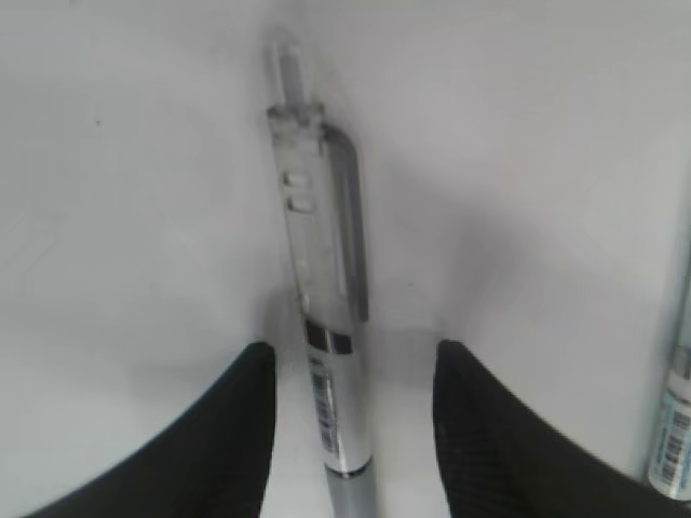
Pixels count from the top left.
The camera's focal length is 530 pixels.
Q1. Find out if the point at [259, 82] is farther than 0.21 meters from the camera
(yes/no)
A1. No

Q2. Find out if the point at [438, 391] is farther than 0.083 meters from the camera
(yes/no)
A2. Yes

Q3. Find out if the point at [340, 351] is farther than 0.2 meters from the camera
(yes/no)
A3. No

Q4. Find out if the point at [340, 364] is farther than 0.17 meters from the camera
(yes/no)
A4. No

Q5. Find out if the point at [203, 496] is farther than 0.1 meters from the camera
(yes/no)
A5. No

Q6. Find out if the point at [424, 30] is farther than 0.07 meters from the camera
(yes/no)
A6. Yes

